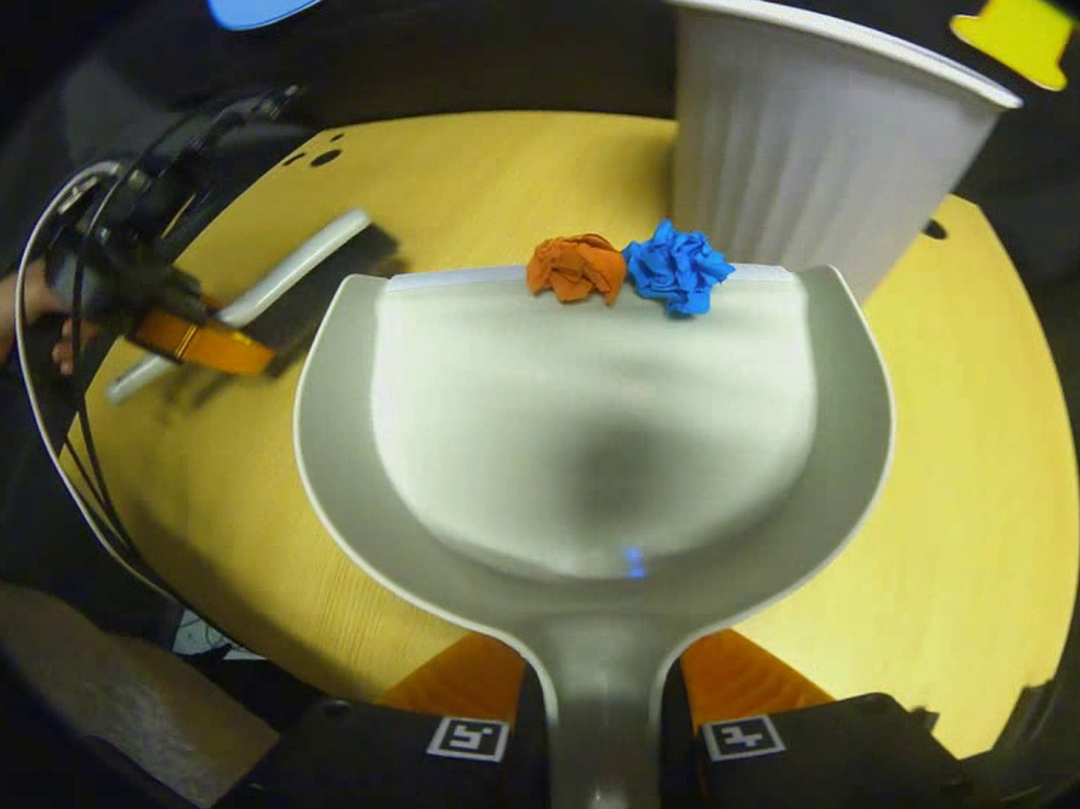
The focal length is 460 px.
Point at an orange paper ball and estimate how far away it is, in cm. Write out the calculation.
Position in the image: (576, 267)
Endpoints: (526, 267), (626, 270)
Apparent size = √((626 - 526)² + (270 - 267)²) = 100 px
True size ≈ 4.0 cm
Distance = focal length · true size / apparent size = 460 · 4.0 / 100 = 18.4 cm
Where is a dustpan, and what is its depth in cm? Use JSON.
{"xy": [600, 455], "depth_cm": 16.6}
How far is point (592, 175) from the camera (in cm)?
33.2
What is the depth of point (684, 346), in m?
0.17
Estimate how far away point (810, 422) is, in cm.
16.7
